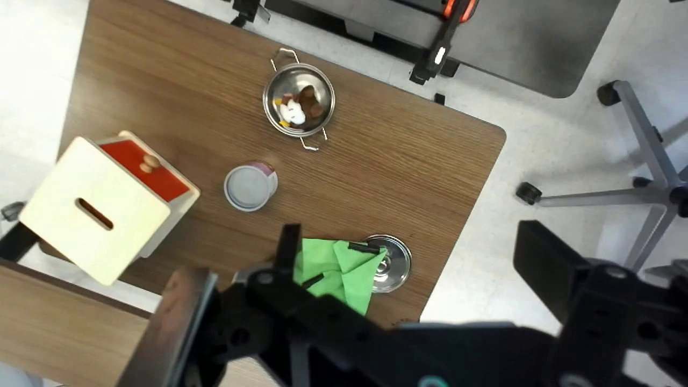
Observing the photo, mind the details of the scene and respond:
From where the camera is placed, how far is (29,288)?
64.8cm

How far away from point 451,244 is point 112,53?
1.956 ft

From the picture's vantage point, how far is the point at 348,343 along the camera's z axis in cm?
8.4

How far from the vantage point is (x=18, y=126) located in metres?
1.452

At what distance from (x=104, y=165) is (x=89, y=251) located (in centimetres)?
12.5

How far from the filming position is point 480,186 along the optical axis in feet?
1.924

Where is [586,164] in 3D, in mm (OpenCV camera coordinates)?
(784, -99, 1276)

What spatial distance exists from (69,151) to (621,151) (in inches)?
57.25

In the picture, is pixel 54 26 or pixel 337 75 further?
pixel 54 26

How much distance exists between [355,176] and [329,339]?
1.690 feet

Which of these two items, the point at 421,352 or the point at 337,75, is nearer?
the point at 421,352

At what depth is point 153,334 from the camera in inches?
3.59

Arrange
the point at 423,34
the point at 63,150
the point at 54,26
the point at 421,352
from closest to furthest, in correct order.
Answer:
the point at 421,352
the point at 423,34
the point at 63,150
the point at 54,26

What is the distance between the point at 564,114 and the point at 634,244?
1.648 ft

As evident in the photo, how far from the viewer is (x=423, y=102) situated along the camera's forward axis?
1.865ft

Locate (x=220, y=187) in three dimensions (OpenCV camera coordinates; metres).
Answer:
(-0.197, -0.011, 0.627)

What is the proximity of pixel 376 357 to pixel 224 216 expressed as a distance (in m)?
0.588

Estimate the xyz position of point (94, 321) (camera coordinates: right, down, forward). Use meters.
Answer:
(-0.415, 0.210, 0.656)

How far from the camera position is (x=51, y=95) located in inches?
55.70

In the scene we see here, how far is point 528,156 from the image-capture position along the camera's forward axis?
1282 millimetres

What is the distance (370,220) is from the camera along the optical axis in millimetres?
608

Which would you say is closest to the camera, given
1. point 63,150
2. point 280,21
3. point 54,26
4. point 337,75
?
point 337,75

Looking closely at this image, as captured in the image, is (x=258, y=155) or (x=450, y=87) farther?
(x=450, y=87)
